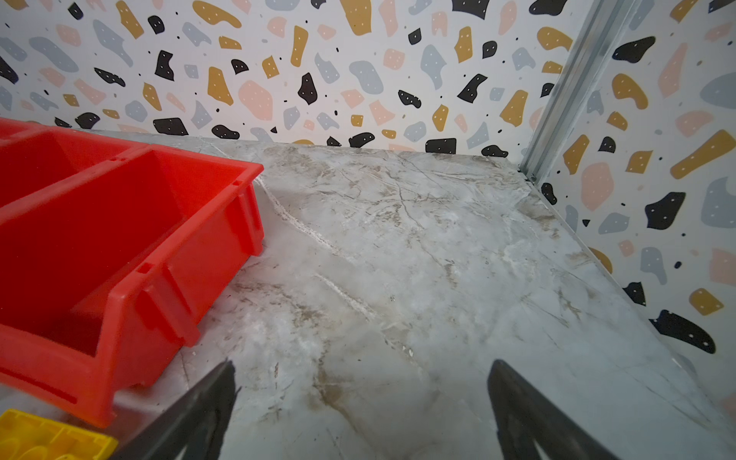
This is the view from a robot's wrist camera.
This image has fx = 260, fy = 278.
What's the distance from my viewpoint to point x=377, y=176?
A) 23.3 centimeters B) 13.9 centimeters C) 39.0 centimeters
C
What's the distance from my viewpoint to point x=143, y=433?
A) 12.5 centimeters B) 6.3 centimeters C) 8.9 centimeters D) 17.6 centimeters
B
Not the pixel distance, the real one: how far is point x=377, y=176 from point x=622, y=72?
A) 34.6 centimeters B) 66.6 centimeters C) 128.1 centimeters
A
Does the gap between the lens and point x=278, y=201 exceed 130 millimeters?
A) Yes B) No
A
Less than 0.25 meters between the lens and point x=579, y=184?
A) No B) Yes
A
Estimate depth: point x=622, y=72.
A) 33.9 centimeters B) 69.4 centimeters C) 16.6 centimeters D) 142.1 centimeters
A
